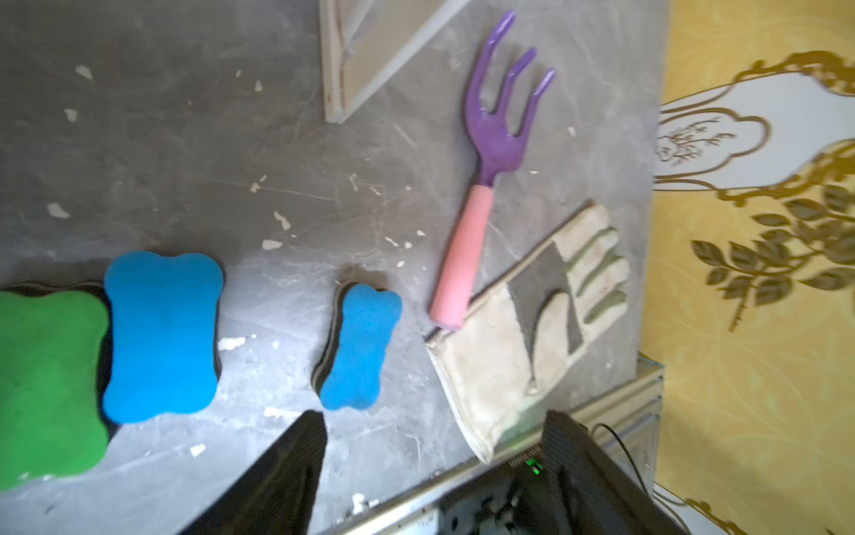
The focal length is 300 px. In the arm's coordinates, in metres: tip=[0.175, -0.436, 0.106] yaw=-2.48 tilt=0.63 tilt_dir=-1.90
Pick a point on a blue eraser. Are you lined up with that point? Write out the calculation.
Blue eraser: at (161, 290)
Going straight down, the gripper lands at: (345, 329)
Gap right in the image: about -0.081 m
Gap up in the image: about 0.031 m
Image right, in the arm's axes = (cos(yaw), sin(yaw)) = (cos(-2.48), sin(-2.48)) = (-0.789, -0.614)
Image up, in the arm's axes = (-sin(yaw), cos(yaw)) = (0.614, -0.789)
Move = gap right * image right + gap up * image up = -0.081 * (-0.789, -0.614) + 0.031 * (0.614, -0.789) = (0.083, 0.025) m
New position = tip + move = (0.175, -0.436) + (0.083, 0.025) = (0.258, -0.411) m
Length of the move = sqrt(0.083^2 + 0.025^2) = 0.087 m
Lined up (within 0.02 m)? 0.087 >= 0.02, so no
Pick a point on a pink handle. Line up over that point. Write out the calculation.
Pink handle: at (452, 294)
Going straight down, the gripper lands at: (345, 329)
Gap right in the image: about 0.079 m
Gap up in the image: about 0.008 m
Image right, in the arm's axes = (cos(yaw), sin(yaw)) = (cos(-2.48), sin(-2.48)) = (-0.789, -0.614)
Image up, in the arm's axes = (-sin(yaw), cos(yaw)) = (0.614, -0.789)
Move = gap right * image right + gap up * image up = 0.079 * (-0.789, -0.614) + 0.008 * (0.614, -0.789) = (-0.057, -0.055) m
New position = tip + move = (0.175, -0.436) + (-0.057, -0.055) = (0.118, -0.491) m
Length of the move = sqrt((-0.057)^2 + (-0.055)^2) = 0.079 m
Lined up before the move (within 0.02 m)? 0.079 >= 0.02, so no
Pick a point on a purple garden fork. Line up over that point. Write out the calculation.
Purple garden fork: at (500, 147)
Going straight down, the gripper lands at: (345, 329)
Gap right in the image: about 0.133 m
Gap up in the image: about 0.112 m
Image right, in the arm's axes = (cos(yaw), sin(yaw)) = (cos(-2.48), sin(-2.48)) = (-0.789, -0.614)
Image up, in the arm's axes = (-sin(yaw), cos(yaw)) = (0.614, -0.789)
Move = gap right * image right + gap up * image up = 0.133 * (-0.789, -0.614) + 0.112 * (0.614, -0.789) = (-0.036, -0.170) m
New position = tip + move = (0.175, -0.436) + (-0.036, -0.170) = (0.139, -0.606) m
Length of the move = sqrt((-0.036)^2 + (-0.170)^2) = 0.174 m
Lined up before the move (within 0.02 m)? 0.174 >= 0.02, so no
